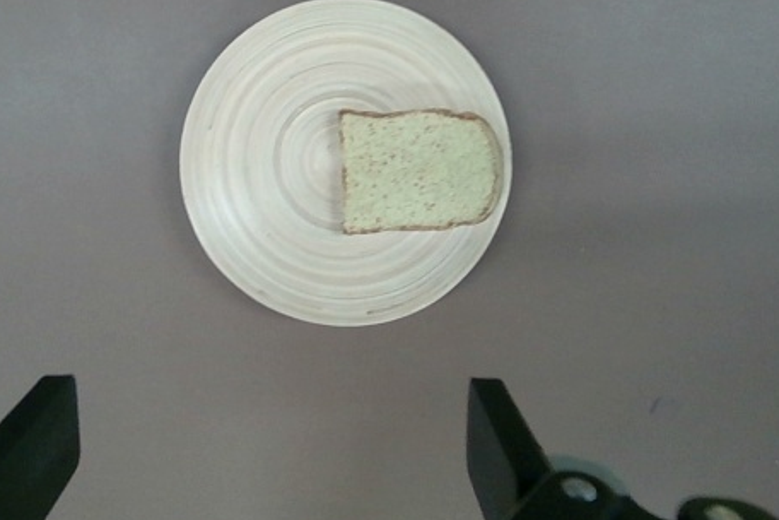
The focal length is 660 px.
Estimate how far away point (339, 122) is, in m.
0.621
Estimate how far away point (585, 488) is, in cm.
10.3
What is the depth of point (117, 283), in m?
0.664
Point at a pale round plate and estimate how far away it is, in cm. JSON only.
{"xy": [262, 125], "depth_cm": 62.7}
